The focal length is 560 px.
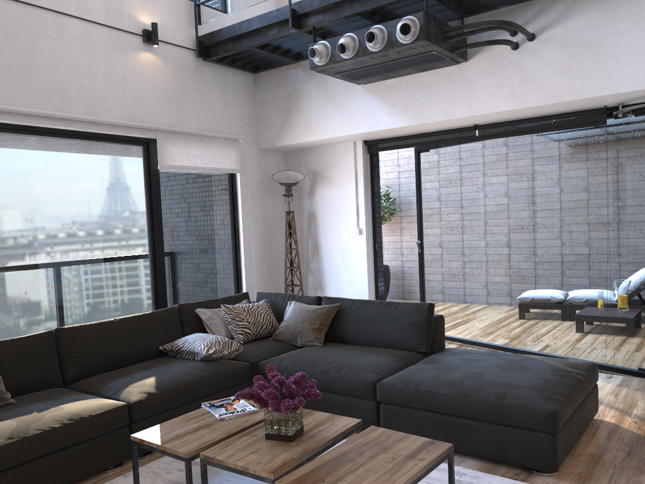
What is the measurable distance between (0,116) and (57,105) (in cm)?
42

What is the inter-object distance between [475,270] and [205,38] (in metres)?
3.34

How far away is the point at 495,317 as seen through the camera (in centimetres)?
534

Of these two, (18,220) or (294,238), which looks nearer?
(18,220)

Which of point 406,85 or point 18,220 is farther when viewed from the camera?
point 406,85

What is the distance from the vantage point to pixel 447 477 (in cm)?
276

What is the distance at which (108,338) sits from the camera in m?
3.76

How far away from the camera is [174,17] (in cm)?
484

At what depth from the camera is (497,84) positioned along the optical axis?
4.19 meters

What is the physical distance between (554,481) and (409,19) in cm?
291

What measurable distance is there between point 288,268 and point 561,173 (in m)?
2.68

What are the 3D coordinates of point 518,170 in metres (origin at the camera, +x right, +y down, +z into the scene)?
(1.77, -0.72, 5.03)

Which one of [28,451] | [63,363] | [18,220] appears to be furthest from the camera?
[18,220]

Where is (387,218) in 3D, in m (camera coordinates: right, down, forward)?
(1.01, -0.49, 8.75)

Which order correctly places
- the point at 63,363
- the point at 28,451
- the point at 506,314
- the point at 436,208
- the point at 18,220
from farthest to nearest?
the point at 436,208 > the point at 506,314 > the point at 18,220 > the point at 63,363 > the point at 28,451

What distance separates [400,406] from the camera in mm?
3191

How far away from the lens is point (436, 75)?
4.47 meters

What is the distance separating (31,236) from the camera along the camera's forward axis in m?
3.94

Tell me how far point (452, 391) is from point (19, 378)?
2.49 meters

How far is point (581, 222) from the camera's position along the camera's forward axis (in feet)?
15.0

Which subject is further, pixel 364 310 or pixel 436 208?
pixel 436 208

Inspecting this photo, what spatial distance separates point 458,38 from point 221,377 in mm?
2831

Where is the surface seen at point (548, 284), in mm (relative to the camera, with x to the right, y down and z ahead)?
(1972, 295, 4865)
